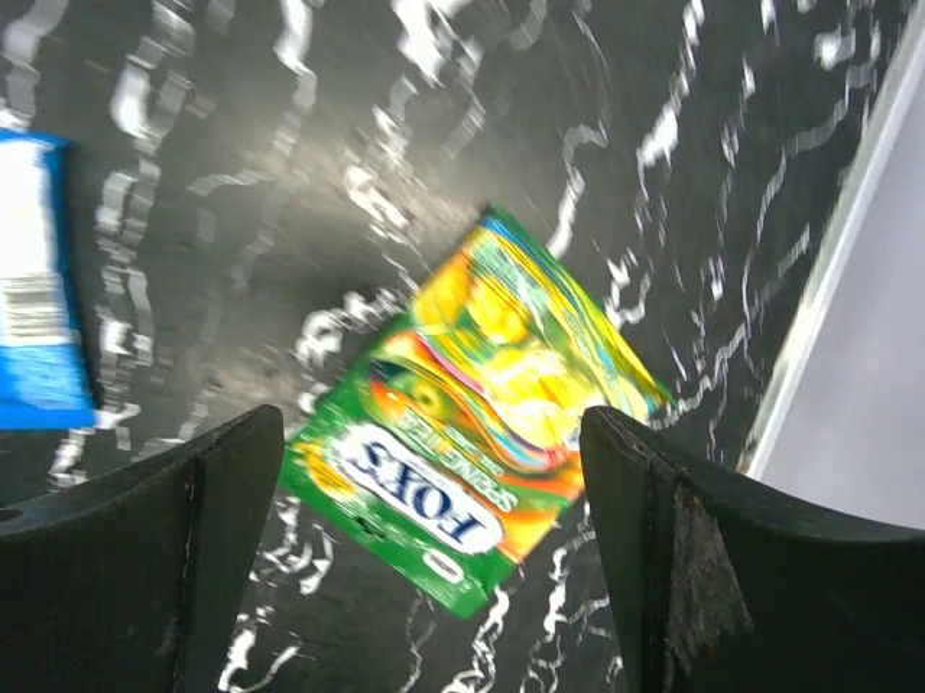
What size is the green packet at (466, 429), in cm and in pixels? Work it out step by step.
Physical span ~ 16.8 cm
Edge pixels: (364, 544), (587, 296)
Span in pixels = sqrt((587 - 364)**2 + (544 - 296)**2) = 334 px
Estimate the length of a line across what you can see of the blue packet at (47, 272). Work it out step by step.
Physical span ~ 12.6 cm
Edge pixels: (47, 136), (47, 429)
Span in pixels = 429 - 136 = 293 px
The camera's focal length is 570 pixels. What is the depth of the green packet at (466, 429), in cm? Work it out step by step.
Depth = focal length * physical span / span in pixels = 570 * 16.8 / 334 = 28.7 cm
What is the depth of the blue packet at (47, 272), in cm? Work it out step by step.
Depth = focal length * physical span / span in pixels = 570 * 12.6 / 293 = 24.5 cm
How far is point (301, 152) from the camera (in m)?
0.25
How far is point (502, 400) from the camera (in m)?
0.26
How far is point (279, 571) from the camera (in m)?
0.29
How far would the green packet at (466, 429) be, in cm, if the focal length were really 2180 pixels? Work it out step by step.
Depth = focal length * physical span / span in pixels = 2180 * 16.8 / 334 = 109.7 cm
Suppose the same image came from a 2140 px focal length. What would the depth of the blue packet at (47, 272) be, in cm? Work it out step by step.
Depth = focal length * physical span / span in pixels = 2140 * 12.6 / 293 = 92.0 cm
